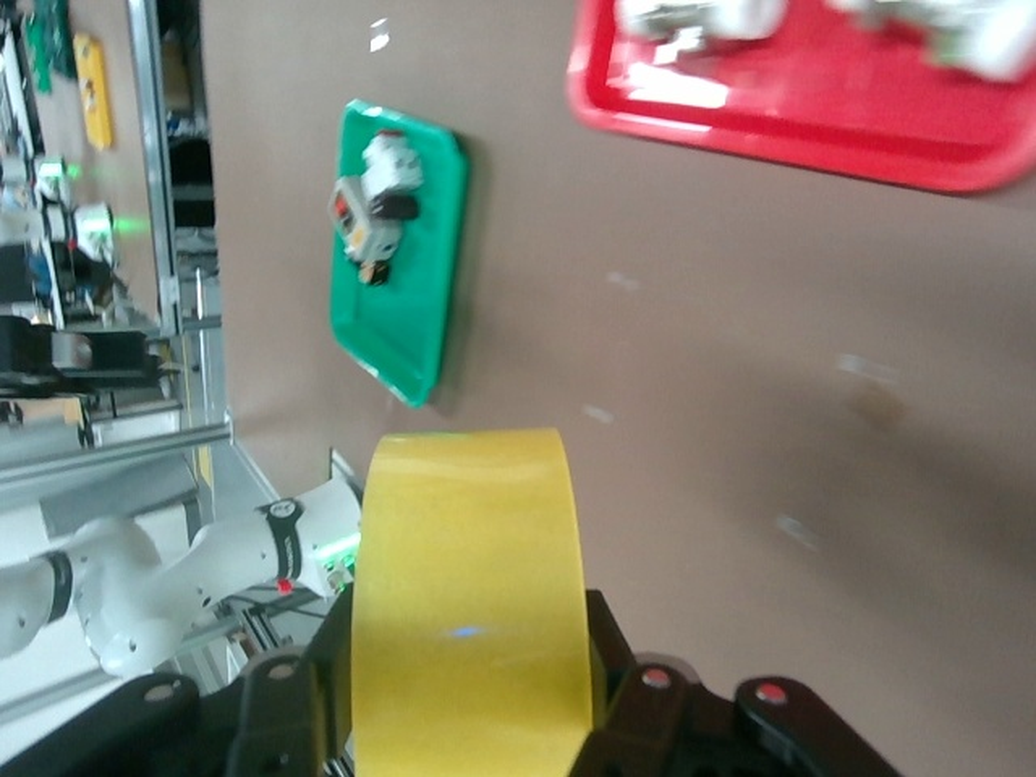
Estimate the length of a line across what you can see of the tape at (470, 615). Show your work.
Real size ≈ 5.1 cm
Opposite edges: (355, 603), (583, 603)
Apparent size = 583 − 355 = 228 px
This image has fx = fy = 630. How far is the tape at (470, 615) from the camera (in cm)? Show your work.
Distance from the camera = focal length × real size ÷ apparent size = 630 × 5.1 ÷ 228 = 14.1 cm
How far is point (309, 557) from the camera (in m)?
0.96
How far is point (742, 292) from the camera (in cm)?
45.8
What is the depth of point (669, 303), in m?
0.51
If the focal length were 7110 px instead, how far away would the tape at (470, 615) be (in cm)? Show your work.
Distance from the camera = focal length × real size ÷ apparent size = 7110 × 5.1 ÷ 228 = 159.0 cm
